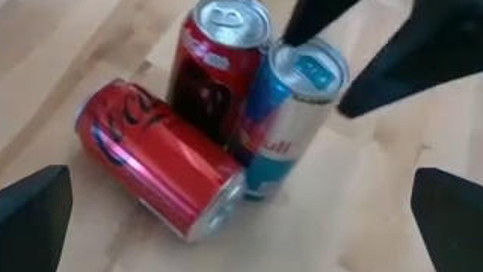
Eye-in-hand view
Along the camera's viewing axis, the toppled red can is 32.4 centimetres out.
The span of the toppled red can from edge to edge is 6.2 centimetres.
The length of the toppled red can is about 12.5 centimetres.
